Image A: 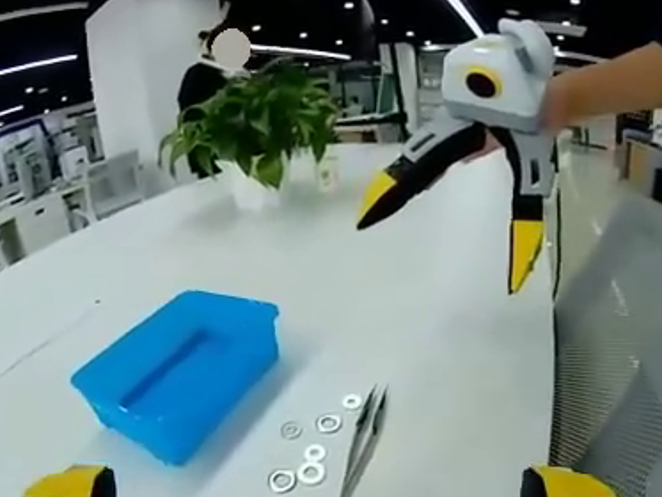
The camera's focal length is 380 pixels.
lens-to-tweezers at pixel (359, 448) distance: 237 millimetres
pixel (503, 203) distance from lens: 785 millimetres
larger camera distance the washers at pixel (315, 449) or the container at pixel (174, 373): the container
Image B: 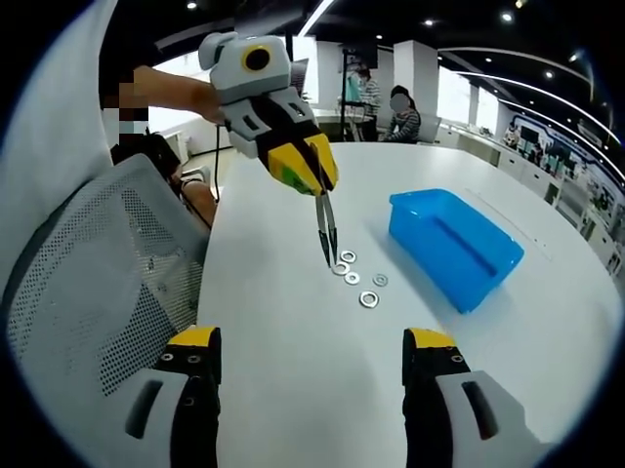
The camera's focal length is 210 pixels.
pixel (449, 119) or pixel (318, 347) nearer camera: pixel (318, 347)
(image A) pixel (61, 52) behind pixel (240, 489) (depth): 3268 millimetres
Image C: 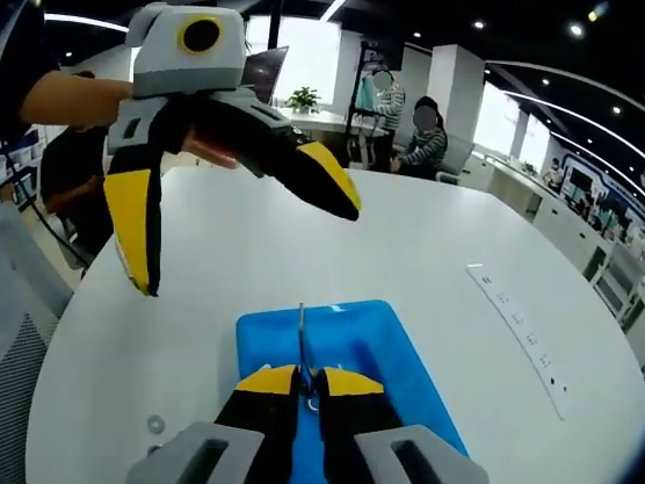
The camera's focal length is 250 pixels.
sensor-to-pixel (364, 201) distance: 504 millimetres
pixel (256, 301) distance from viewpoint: 242 millimetres
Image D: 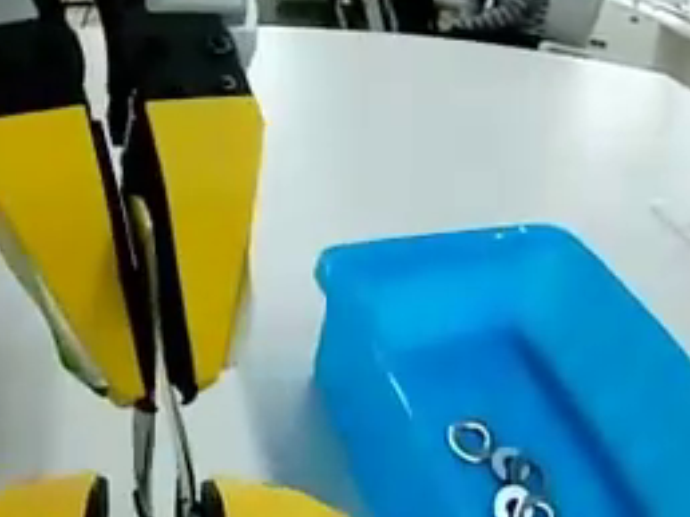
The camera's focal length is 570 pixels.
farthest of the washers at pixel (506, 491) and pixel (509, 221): pixel (509, 221)
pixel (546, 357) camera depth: 239 millimetres
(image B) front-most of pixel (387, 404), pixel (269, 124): pixel (387, 404)
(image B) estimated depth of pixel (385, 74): 3243 millimetres
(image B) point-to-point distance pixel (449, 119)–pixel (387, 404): 5617 millimetres
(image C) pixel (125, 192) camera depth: 71 millimetres
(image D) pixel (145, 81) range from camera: 89 millimetres
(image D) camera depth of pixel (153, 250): 85 millimetres
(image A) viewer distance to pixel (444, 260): 521 millimetres
